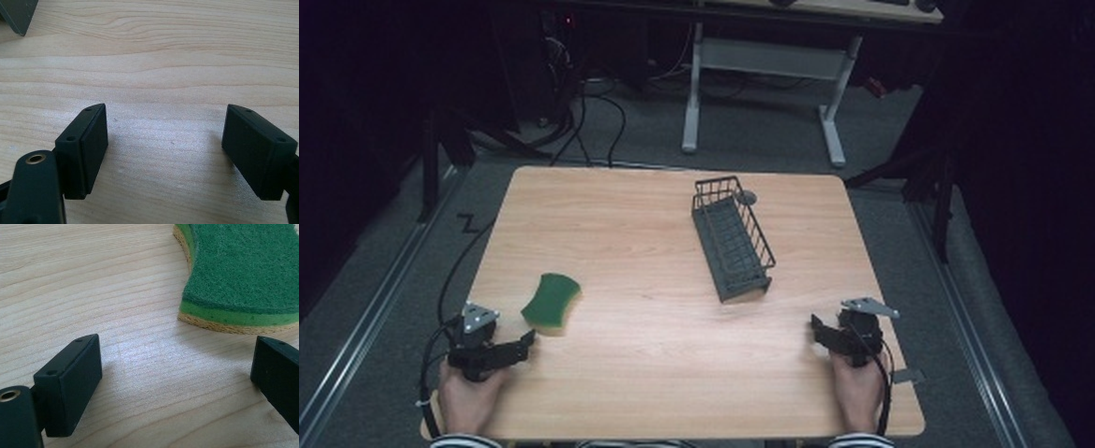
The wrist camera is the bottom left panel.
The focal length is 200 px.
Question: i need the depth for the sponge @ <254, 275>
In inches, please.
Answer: 4 in.

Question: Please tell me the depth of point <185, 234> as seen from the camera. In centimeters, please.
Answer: 14 cm.

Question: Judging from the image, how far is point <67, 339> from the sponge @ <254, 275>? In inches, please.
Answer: 4 in.

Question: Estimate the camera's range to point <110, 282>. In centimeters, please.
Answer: 14 cm.

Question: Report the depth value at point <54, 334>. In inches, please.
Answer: 5 in.

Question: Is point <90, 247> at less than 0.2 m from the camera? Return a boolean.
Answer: True

